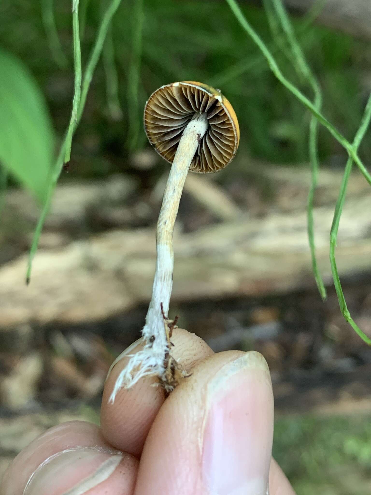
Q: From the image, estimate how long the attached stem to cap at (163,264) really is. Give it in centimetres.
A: 4.8 centimetres.
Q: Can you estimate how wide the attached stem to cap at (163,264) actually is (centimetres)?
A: 0.3 centimetres.
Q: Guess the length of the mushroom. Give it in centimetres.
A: 5.4 centimetres.
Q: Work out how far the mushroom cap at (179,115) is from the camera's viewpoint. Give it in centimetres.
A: 9.8 centimetres.
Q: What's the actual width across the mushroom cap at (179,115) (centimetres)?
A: 1.8 centimetres.
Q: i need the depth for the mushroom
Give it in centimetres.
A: 9.2 centimetres.
